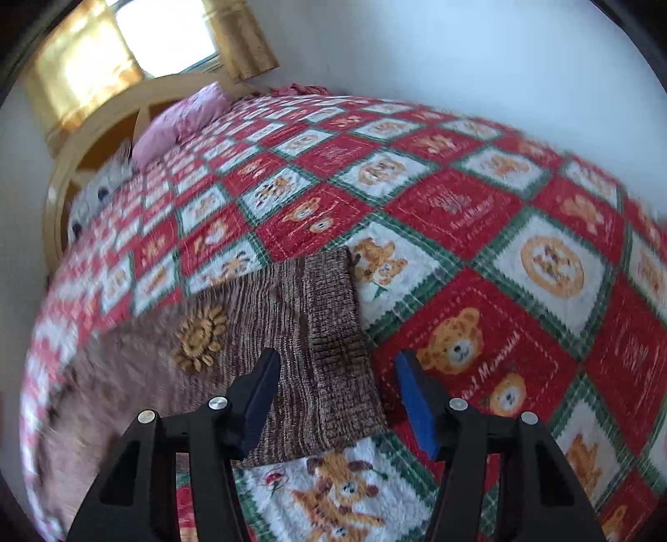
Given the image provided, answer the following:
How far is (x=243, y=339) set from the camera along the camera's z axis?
0.527 feet

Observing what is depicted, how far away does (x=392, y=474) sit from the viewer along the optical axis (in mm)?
96

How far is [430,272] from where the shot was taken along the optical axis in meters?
0.162

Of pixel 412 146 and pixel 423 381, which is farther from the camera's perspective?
pixel 412 146

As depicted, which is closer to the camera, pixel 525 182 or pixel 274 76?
pixel 525 182

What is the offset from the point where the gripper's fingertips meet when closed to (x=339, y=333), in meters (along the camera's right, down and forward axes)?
(0.000, -0.010, 0.014)

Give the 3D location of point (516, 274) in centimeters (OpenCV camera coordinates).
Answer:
(11.9, -0.8, 14.0)

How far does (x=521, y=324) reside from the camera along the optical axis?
0.122 meters

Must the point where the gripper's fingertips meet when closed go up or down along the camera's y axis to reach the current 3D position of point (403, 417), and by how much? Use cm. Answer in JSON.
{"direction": "down", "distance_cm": 2.9}

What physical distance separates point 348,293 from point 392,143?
0.233m

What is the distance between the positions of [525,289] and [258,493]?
20.0cm

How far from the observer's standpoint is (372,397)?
0.118m

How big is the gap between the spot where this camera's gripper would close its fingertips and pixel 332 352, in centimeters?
0.9

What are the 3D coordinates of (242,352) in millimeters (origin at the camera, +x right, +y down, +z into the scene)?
(-60, 42, 154)

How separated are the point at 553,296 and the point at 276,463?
19.4 cm

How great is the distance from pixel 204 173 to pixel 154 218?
13.2 centimetres

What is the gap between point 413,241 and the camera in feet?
0.595

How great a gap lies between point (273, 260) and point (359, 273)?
0.079m

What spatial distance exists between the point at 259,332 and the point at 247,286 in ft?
0.169

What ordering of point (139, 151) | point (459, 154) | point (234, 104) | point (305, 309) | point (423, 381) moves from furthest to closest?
point (234, 104), point (139, 151), point (459, 154), point (305, 309), point (423, 381)

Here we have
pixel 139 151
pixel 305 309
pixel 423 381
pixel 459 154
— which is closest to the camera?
pixel 423 381

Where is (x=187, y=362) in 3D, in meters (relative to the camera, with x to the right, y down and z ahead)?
(-0.111, 0.056, 0.163)

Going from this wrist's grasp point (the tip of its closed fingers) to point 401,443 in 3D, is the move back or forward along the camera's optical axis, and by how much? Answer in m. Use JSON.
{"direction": "back", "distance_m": 0.025}

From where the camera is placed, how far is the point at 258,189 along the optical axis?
302 millimetres

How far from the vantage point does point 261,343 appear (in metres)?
0.154

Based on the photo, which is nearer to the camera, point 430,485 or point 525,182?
point 430,485

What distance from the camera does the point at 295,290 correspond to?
0.177m
